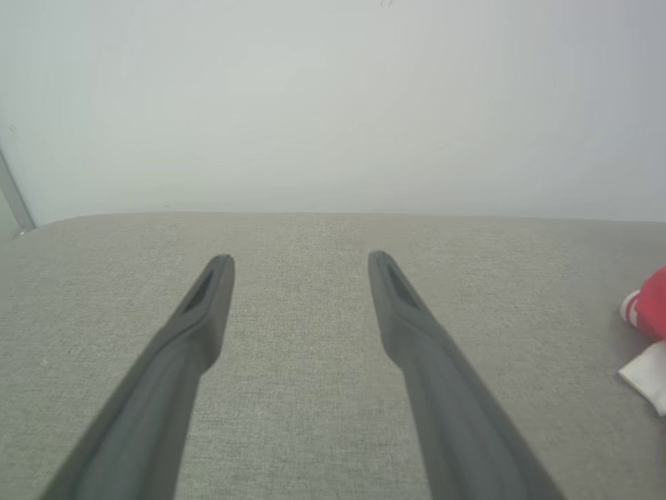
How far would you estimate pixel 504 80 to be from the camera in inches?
20.29

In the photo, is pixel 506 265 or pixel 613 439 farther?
pixel 506 265

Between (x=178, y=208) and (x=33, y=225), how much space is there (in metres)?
0.306

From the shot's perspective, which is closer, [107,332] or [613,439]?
[613,439]

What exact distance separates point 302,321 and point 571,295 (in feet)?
0.760

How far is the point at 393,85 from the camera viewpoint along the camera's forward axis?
514 mm

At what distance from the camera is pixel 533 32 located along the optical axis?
1.582 ft

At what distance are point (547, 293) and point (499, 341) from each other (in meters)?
0.086

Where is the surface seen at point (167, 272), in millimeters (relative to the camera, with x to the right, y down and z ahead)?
(-155, 21, 312)

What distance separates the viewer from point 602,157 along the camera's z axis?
0.580m

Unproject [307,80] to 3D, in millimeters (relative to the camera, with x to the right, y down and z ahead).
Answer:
(-39, -257, 508)

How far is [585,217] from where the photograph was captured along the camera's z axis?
0.634 m

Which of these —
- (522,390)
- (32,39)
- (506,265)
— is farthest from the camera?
(32,39)

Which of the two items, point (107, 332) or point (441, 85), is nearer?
point (107, 332)

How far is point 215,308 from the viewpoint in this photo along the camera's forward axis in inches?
3.31

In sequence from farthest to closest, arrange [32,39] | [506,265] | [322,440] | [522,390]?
[32,39] → [506,265] → [522,390] → [322,440]

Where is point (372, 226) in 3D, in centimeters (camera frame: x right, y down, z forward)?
(4.6, -2.8, 40.6)

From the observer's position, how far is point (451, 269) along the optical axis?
0.326 m

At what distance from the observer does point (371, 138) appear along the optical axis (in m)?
0.555

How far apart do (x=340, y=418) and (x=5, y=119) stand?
0.715m

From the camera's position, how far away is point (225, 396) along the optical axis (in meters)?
0.207

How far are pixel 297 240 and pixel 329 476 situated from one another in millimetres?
235

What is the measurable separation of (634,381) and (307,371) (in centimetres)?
21.3
